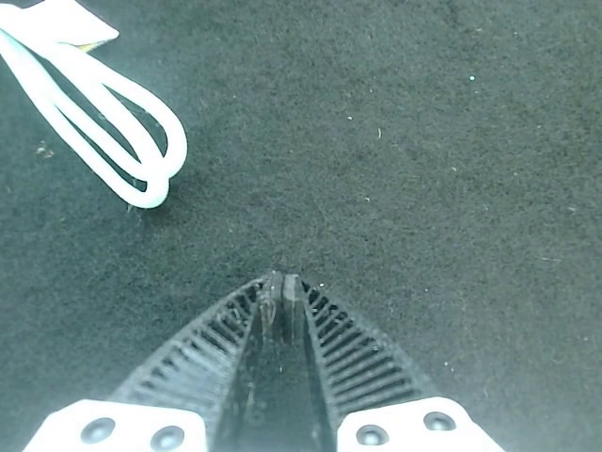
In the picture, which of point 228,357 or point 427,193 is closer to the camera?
point 228,357

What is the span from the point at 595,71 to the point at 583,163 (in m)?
0.04

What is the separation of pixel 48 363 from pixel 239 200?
3.46 inches

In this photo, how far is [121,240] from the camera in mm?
159

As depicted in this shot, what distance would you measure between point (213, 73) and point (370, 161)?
7.3cm

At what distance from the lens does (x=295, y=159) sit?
0.17 metres

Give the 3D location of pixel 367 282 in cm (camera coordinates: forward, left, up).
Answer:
(15.3, -2.6, -2.3)

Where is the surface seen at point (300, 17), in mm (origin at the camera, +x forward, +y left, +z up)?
(176, -2, 83)

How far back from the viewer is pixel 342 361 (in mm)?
93

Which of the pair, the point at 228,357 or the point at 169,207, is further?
the point at 169,207

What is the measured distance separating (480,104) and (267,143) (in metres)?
0.08

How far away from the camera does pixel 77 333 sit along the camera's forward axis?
15.1 centimetres

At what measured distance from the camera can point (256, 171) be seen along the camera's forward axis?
166mm

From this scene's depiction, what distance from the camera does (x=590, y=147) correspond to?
155 millimetres

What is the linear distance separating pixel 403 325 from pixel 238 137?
3.68 inches

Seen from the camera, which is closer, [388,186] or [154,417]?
[154,417]

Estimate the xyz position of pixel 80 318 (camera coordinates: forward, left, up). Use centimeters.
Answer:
(15.2, 7.6, -3.5)

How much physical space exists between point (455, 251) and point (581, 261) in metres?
0.04

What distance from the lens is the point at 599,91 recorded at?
0.16m

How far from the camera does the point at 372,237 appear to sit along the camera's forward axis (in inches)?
6.19

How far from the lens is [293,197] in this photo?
163 millimetres
